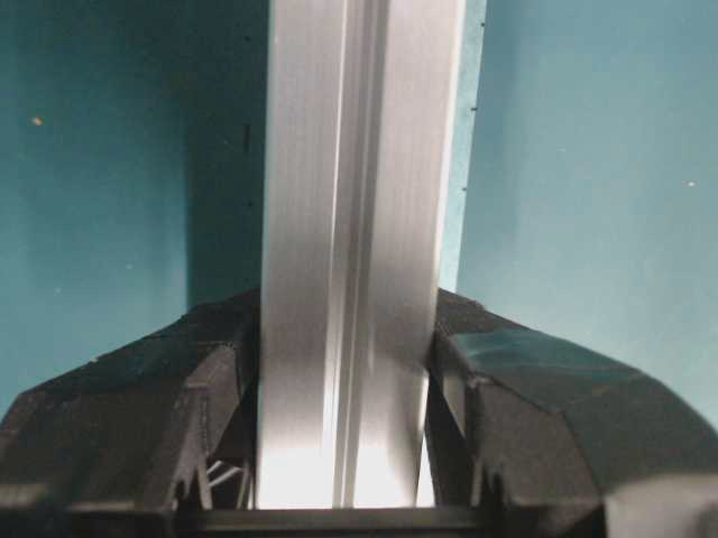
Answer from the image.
Operator: Range to the spot at (636, 327)?
Robot: It's 17.3 cm away.
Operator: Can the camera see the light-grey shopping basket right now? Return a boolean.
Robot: False
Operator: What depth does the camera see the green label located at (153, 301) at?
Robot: I'd need a view that shows the green label, and this one doesn't.
Operator: Camera-to-spot at (362, 484) range?
Robot: It's about 12.6 cm away.
Operator: Compute the depth of the rail located at (353, 224) in camera coordinates.
Robot: Roughly 11.7 cm.
